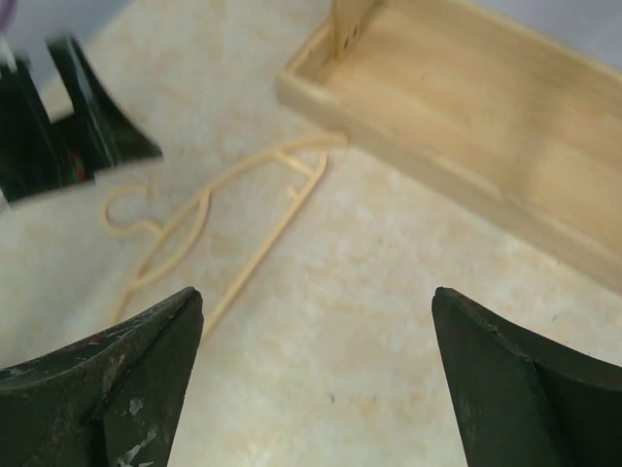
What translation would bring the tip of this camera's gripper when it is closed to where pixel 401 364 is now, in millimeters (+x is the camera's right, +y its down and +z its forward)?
(91, 114, 280)

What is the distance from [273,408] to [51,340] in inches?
9.51

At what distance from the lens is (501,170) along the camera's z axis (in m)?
0.496

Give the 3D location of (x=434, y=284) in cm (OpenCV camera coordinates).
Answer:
(13.7, 5.6, 45.6)

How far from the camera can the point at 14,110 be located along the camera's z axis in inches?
12.07

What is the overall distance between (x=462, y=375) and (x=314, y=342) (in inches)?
13.06

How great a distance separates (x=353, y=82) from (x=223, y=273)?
29.4 centimetres

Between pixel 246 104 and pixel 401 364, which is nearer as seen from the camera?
pixel 401 364

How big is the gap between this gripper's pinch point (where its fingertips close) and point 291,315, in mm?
308

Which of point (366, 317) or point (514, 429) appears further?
point (366, 317)

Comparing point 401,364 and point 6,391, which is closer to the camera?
point 6,391

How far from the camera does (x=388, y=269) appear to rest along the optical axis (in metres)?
0.463

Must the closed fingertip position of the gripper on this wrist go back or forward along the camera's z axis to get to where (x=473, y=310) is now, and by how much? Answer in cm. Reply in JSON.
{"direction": "back", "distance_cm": 3.6}

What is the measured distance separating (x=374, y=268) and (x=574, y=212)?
248mm

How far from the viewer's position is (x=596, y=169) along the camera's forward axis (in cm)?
49.4

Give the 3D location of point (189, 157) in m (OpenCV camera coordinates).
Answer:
(-0.147, -0.092, 0.516)

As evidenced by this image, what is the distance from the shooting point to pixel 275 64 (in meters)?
0.561

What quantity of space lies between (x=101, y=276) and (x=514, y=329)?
0.461 meters

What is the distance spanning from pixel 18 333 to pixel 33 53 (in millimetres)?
366

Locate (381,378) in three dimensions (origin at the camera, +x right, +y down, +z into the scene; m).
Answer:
(0.072, 0.148, 0.424)

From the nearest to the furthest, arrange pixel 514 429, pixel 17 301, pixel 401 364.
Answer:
pixel 514 429 → pixel 401 364 → pixel 17 301

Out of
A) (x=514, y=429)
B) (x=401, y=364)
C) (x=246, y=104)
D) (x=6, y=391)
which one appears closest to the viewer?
(x=6, y=391)

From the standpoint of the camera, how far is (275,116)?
0.534m

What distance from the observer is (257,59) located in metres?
0.564

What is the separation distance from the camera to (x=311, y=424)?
41.2 centimetres

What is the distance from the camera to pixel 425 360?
42.9 cm

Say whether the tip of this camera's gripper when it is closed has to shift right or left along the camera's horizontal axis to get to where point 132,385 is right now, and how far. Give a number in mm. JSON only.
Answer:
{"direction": "left", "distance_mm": 44}
